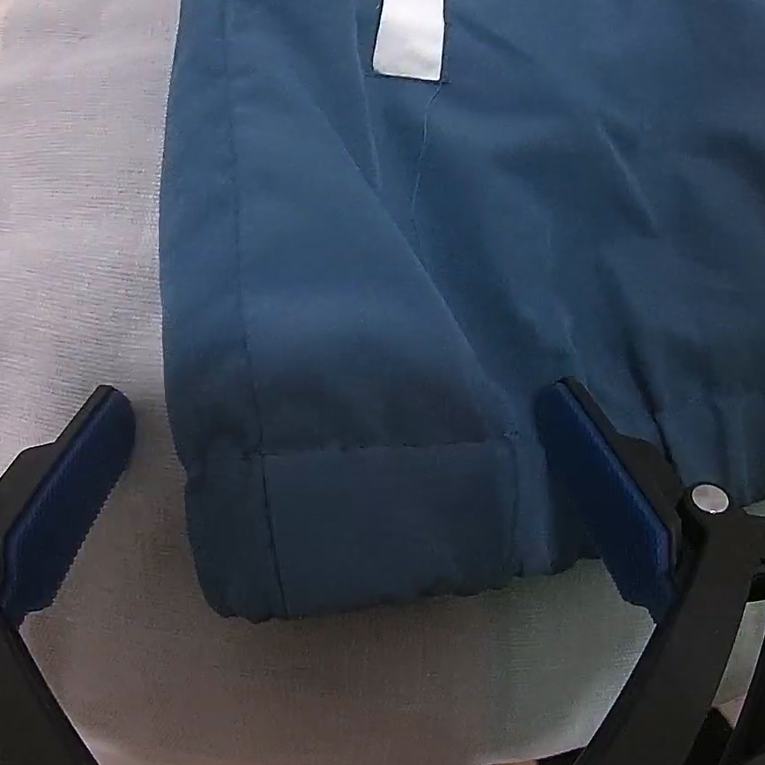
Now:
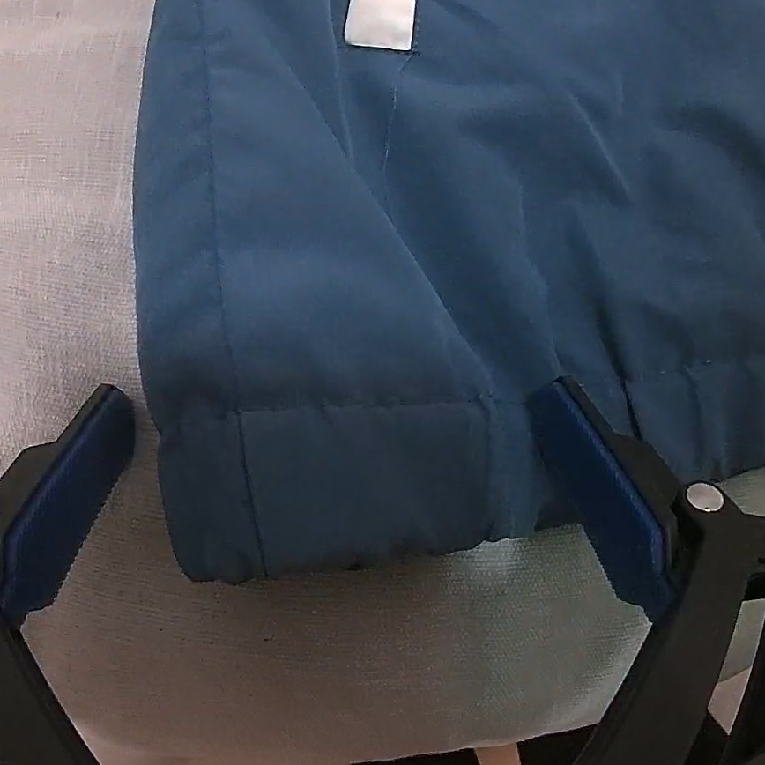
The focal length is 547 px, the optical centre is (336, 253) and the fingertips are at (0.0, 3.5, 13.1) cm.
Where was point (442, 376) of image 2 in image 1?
[467, 414]
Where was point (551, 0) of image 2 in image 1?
[579, 25]
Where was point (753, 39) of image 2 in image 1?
out of view
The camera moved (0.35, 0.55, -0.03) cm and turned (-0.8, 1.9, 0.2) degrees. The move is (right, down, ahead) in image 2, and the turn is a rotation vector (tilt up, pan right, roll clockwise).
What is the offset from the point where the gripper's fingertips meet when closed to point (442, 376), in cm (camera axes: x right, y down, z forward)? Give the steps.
Match in image 1: (467, 414)
Lens distortion: too large to triangulate
Depth ≈ 9.3 cm
Right of the camera = (x - centre x) × depth / focal length = (442 - 336) × 9.3 / 547 = 1.8 cm
Down from the camera = (y - centre y) × depth / focal length = (376 - 253) × 9.3 / 547 = 2.1 cm
From the fingertips = (right, down, depth) - fingertips = (1.8, 2.1, 9.3) - (0.0, 3.5, 13.1) = (1.8, -1.4, -3.8) cm
Is that point where the fingertips would close? no
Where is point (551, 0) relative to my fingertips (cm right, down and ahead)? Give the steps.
Match in image 1: (579, 25)
Lens distortion: too large to triangulate
Depth ≈ 13.9 cm
Right of the camera ≈ 6.3 cm
Down from the camera ≈ -7.4 cm
From the fingertips = (right, down, depth) - fingertips = (6.3, -7.4, 13.9) - (0.0, 3.5, 13.1) = (6.3, -10.9, 0.8) cm
Is that point where the fingertips would close? no
